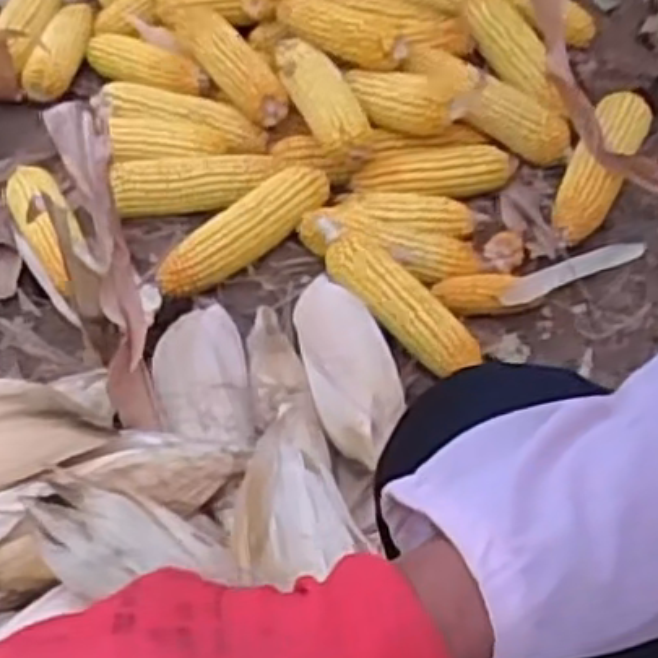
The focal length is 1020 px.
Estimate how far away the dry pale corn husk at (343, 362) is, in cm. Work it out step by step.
Edge pixels: (313, 281), (373, 473)
True size ≈ 17.7 cm
Size in the image = √((373 - 313)² + (473 - 281)²) = 201 px
Depth = focal length · true size / size in the image = 1020 · 17.7 / 201 = 89.8 cm
